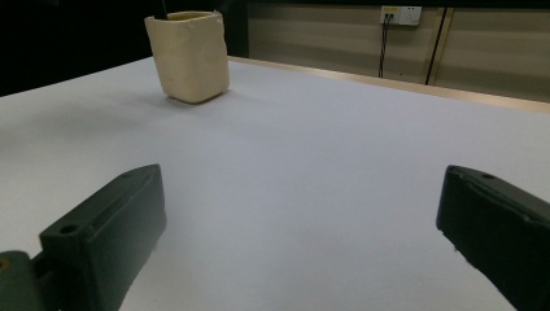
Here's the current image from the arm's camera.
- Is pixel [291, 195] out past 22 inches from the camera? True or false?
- false
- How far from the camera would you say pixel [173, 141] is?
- roughly 12.2 inches
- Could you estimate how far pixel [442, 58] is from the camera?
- roughly 50.5 inches
